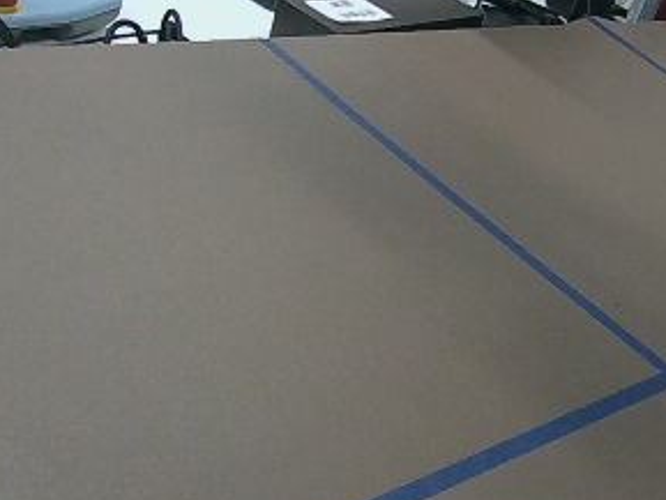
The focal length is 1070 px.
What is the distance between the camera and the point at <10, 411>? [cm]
42.3 centimetres

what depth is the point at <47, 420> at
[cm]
42.4 centimetres

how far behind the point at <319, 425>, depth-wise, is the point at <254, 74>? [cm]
27.8 centimetres

